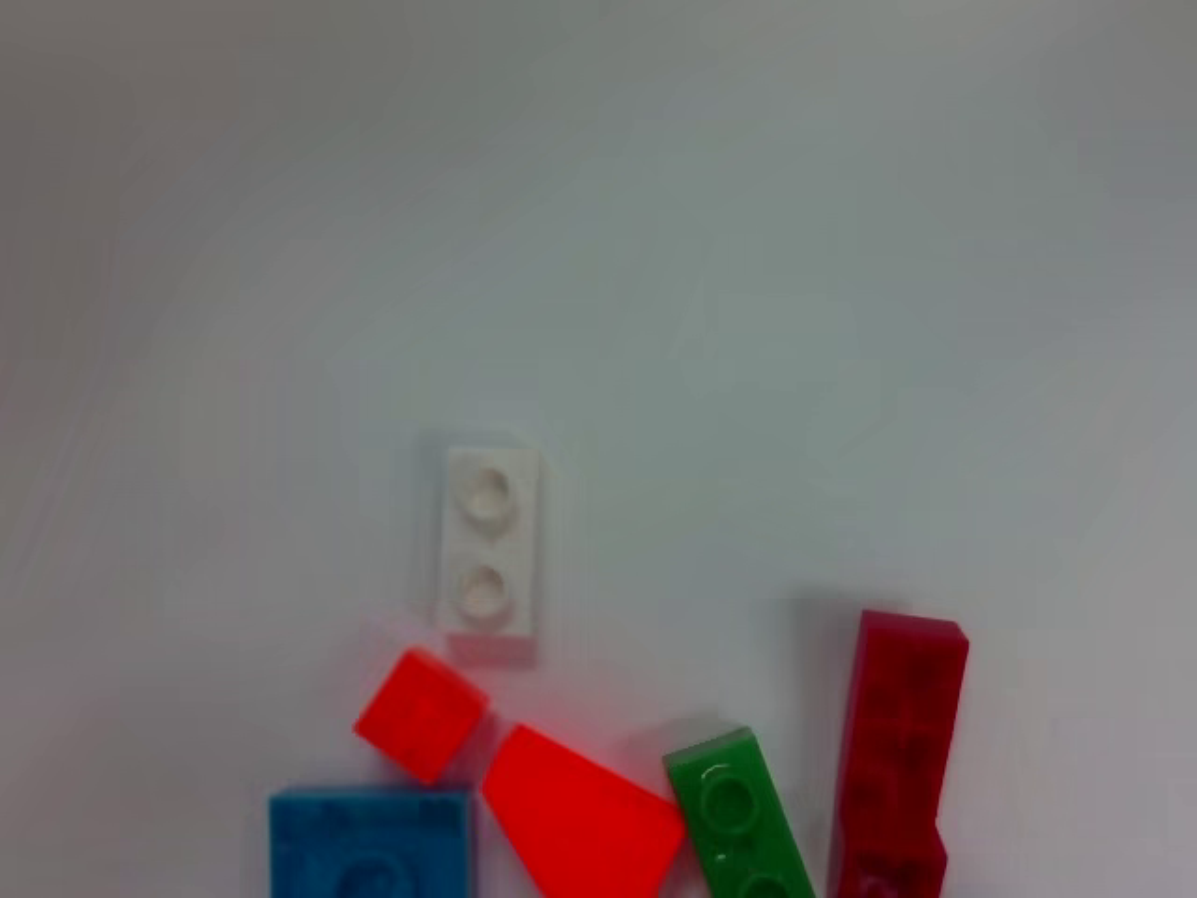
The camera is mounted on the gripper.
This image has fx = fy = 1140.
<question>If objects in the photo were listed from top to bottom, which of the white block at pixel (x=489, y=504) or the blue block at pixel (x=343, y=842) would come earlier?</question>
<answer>the white block</answer>
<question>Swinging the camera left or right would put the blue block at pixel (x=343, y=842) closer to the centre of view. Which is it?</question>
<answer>left</answer>
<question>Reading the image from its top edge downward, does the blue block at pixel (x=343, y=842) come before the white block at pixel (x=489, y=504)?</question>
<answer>no</answer>
